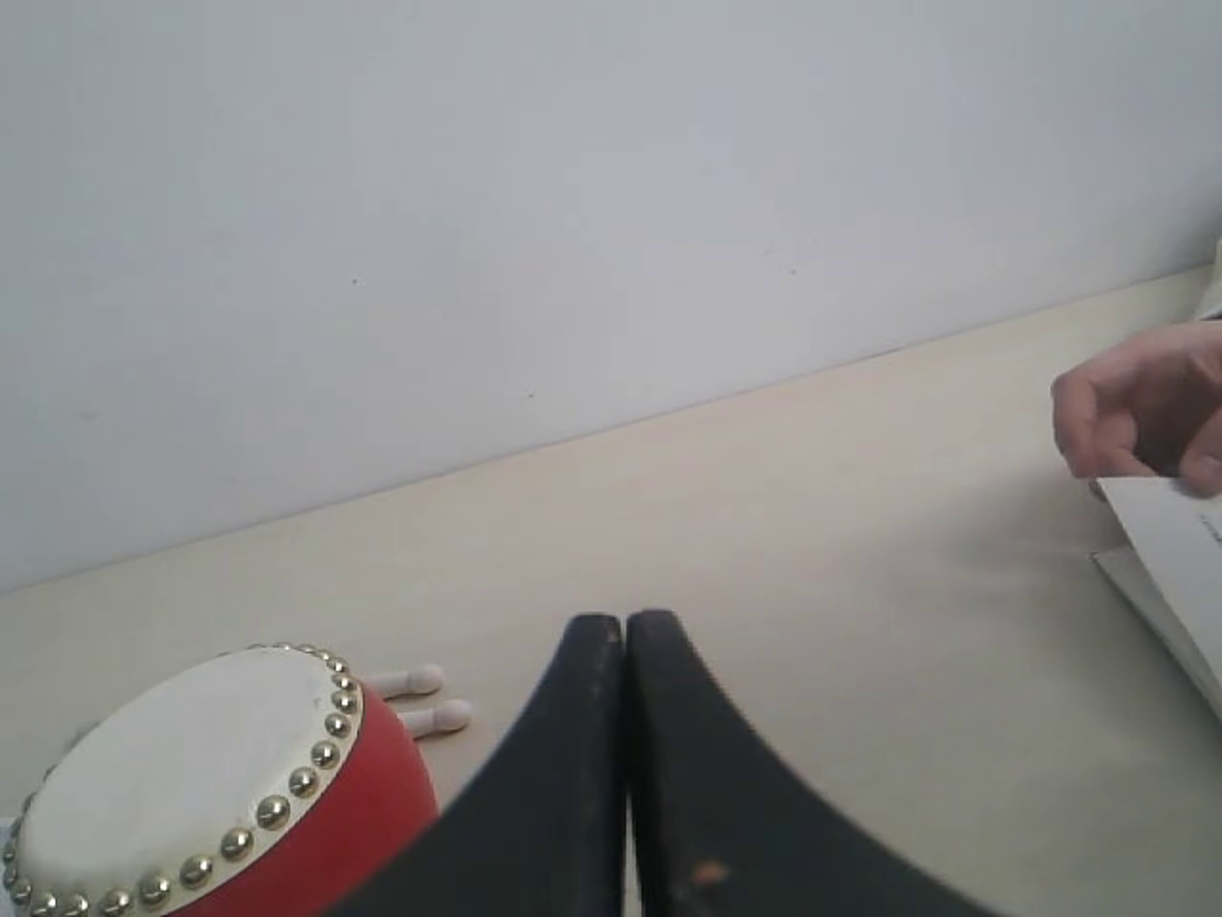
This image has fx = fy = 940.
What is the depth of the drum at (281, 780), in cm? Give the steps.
Real span ~ 12.3 cm
Edges: (44, 780), (428, 780)
Apparent span = 428 - 44 = 384 px
Distance from the camera = focal length * real span / apparent span = 940 * 12.3 / 384 = 30.1 cm
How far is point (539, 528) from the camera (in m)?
0.599
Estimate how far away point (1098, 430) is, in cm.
37.3
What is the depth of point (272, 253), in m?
0.618
